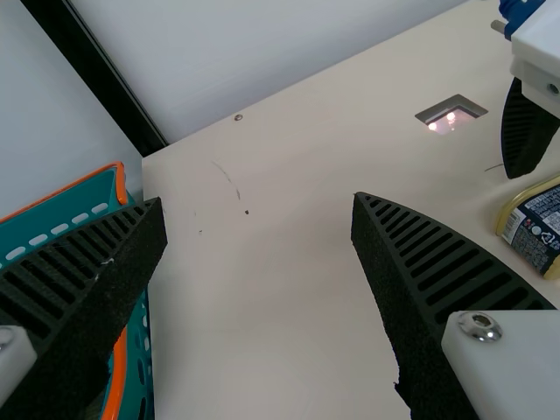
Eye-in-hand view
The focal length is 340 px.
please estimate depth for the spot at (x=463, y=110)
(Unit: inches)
15.6 inches
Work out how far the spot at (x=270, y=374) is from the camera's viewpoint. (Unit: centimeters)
26.8 centimeters
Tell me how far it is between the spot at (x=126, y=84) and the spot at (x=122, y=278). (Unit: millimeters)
491 millimeters
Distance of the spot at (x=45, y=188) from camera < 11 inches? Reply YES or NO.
NO
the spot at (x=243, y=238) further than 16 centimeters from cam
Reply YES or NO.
YES
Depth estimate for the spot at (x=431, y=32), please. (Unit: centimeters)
53.3 centimeters
